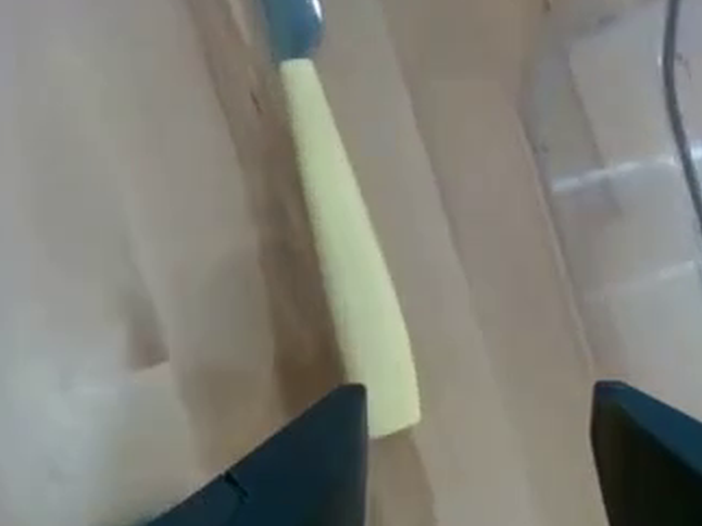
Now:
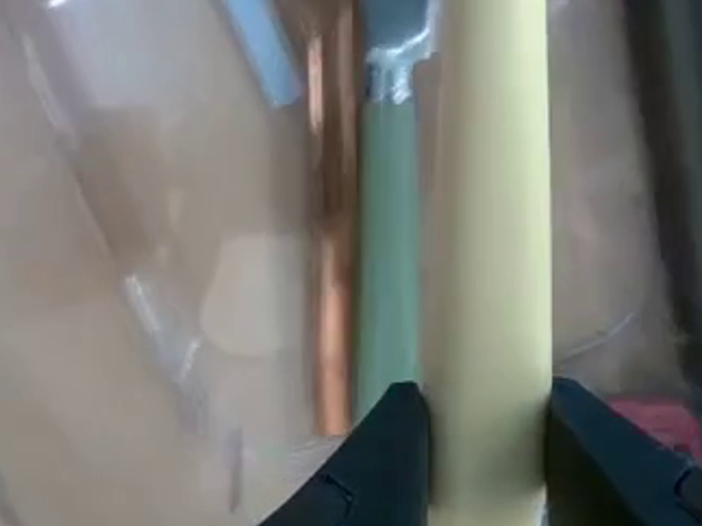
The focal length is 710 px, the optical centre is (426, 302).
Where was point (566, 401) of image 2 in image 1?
on the gripper
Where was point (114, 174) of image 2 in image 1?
hidden
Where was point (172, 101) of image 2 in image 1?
[694, 381]
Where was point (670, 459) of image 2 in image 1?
on the gripper
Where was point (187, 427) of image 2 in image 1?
out of view
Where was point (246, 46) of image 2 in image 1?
out of view
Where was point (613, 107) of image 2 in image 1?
out of view
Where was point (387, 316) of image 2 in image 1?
out of view
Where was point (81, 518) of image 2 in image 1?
out of view
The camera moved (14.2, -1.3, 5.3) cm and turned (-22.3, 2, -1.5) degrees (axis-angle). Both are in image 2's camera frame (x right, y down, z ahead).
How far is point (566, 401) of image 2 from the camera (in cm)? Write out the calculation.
In image 1: it moves with the camera, so can't triangulate
Depth by eye ~ 9.7 cm
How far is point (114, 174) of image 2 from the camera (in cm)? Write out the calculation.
In image 1: hidden, so can't triangulate
Depth by eye ~ 17.5 cm
